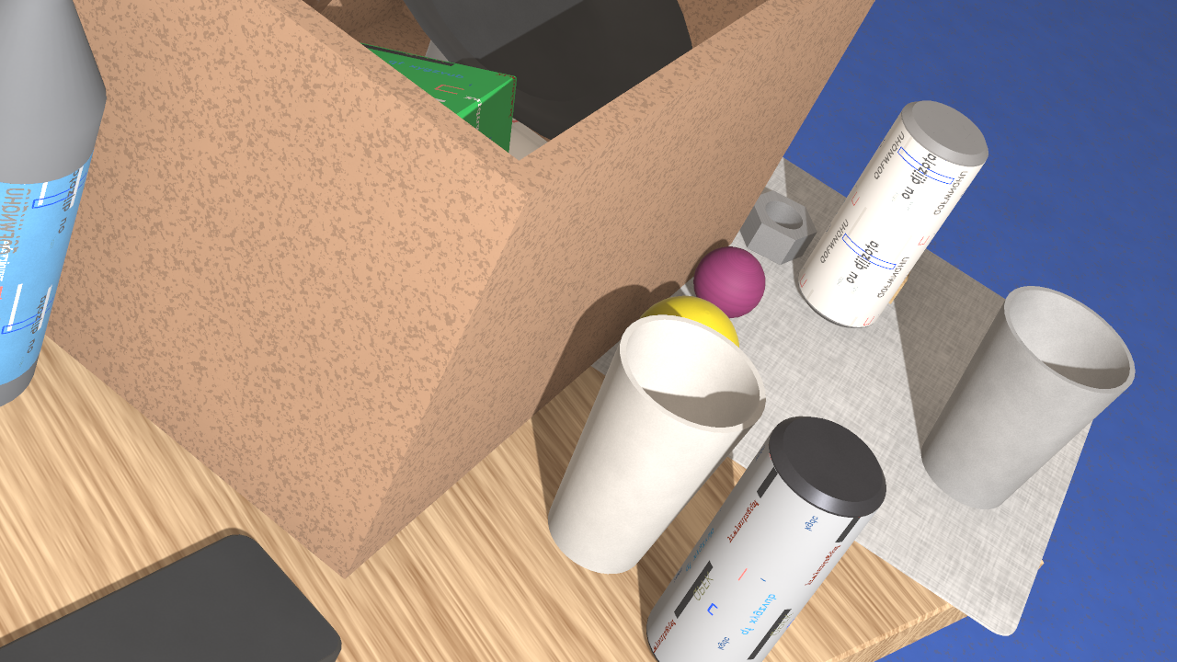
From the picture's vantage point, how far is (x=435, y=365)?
0.659m

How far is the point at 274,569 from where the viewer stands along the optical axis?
0.719 metres

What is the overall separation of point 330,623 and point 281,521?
0.052 m

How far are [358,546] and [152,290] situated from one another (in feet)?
0.448

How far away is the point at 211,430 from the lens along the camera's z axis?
29.18 inches

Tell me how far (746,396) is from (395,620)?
0.180 m

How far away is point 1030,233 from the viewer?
252.2cm

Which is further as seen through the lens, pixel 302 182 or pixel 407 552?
pixel 407 552

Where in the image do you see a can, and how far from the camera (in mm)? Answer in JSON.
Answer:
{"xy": [892, 213], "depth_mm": 955}

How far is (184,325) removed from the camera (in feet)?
2.368

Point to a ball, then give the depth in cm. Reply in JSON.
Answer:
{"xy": [730, 280], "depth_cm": 94.5}

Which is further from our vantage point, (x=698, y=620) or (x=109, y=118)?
(x=698, y=620)

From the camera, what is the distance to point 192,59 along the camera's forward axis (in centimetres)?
65.6

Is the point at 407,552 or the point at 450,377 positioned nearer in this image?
the point at 450,377

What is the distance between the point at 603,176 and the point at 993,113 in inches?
86.21

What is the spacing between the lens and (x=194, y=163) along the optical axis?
67.8 centimetres

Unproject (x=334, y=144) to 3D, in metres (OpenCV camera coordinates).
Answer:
(-0.093, -0.068, 0.638)

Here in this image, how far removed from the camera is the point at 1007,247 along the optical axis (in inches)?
97.20

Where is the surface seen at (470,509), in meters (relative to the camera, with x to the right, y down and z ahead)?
(-0.054, 0.082, 0.797)
